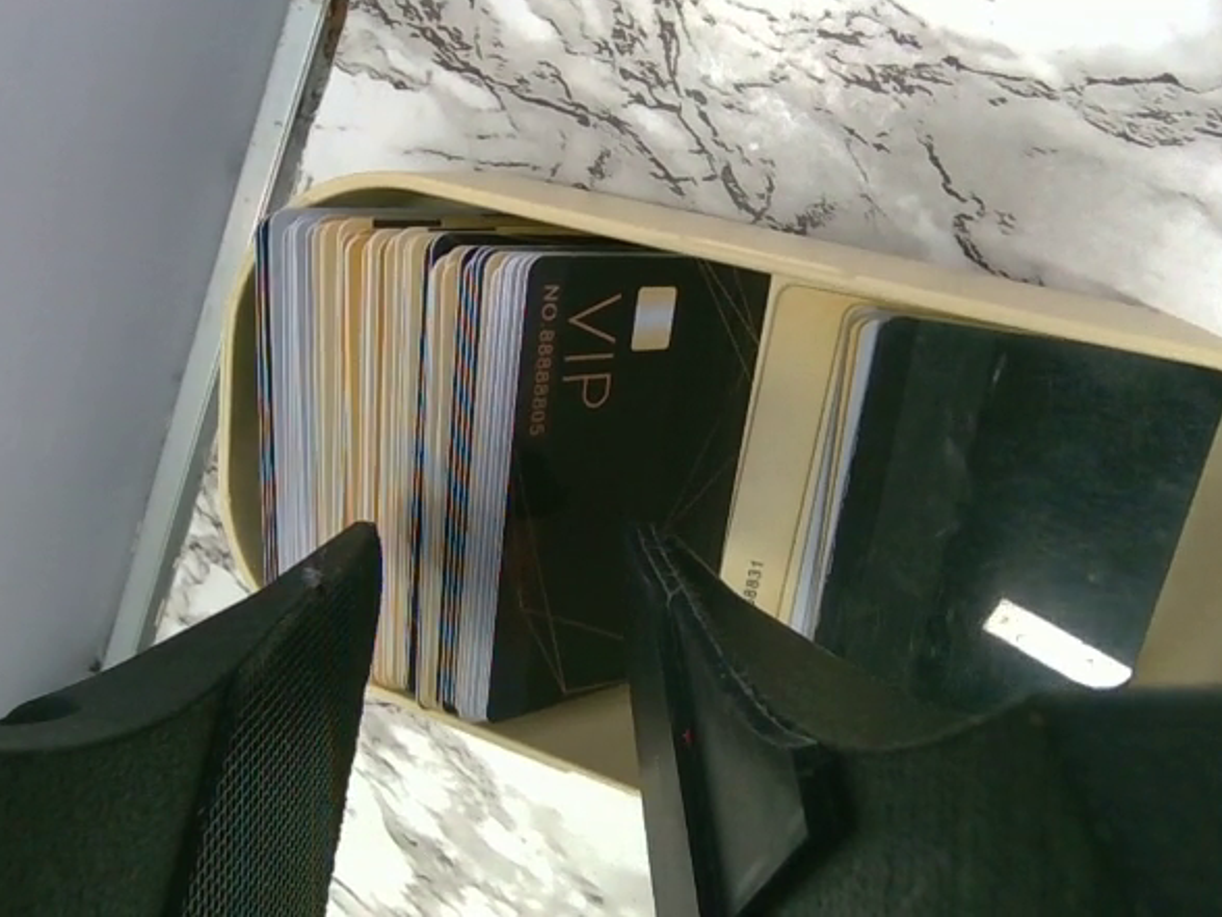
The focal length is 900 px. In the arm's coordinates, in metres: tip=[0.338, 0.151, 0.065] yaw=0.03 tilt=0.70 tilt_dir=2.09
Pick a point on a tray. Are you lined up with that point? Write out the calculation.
Tray: pixel (988, 304)
Going straight down, the gripper lands at: (507, 535)
Offset right in the image ~ 0.068 m
Offset up in the image ~ 0.042 m
Image right, in the arm's axes = (cos(yaw), sin(yaw)) = (cos(0.03), sin(0.03)) = (1.000, 0.030)
Image up, in the arm's axes = (-sin(yaw), cos(yaw)) = (-0.030, 1.000)
Move = offset right * image right + offset up * image up = 0.068 * (1.000, 0.030) + 0.042 * (-0.030, 1.000) = (0.067, 0.044) m
New position = tip + move = (0.338, 0.151) + (0.067, 0.044) = (0.405, 0.195) m
Distance to move = sqrt(0.067**2 + 0.044**2) = 0.080 m
Lined up (within 0.02 m)? 0.080 >= 0.02, so no
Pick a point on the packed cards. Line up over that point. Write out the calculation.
Packed cards: pixel (487, 439)
Going straight down, the gripper lands at: (507, 535)
Offset right in the image ~ -0.004 m
Offset up in the image ~ 0.016 m
Image right, in the arm's axes = (cos(yaw), sin(yaw)) = (cos(0.03), sin(0.03)) = (1.000, 0.030)
Image up, in the arm's axes = (-sin(yaw), cos(yaw)) = (-0.030, 1.000)
Move = offset right * image right + offset up * image up = -0.004 * (1.000, 0.030) + 0.016 * (-0.030, 1.000) = (-0.004, 0.016) m
New position = tip + move = (0.338, 0.151) + (-0.004, 0.016) = (0.334, 0.167) m
Distance to move = sqrt((-0.004)**2 + 0.016**2) = 0.016 m
Lined up before moving (within 0.02 m)? 0.016 < 0.02, so yes
